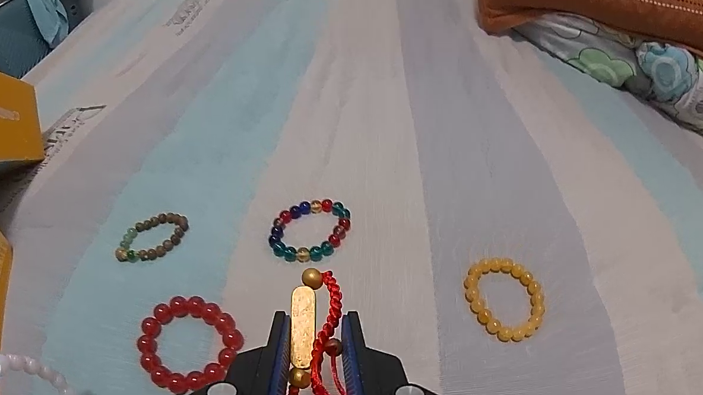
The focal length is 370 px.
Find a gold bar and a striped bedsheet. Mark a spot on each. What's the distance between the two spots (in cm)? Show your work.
Gold bar: pixel (304, 299), depth ≈ 12.3 cm
Striped bedsheet: pixel (222, 106), depth ≈ 44.8 cm
Gap in the image plane ≈ 22.6 cm
Depth gap = 44.8 - 12.3 = 32.5 cm
Total distance = √(gap in the image plane² + depth gap²) = √(22.6² + 32.5²) = 39.6 cm
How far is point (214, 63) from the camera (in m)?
0.55
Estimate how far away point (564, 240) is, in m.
0.27
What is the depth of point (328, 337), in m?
0.12
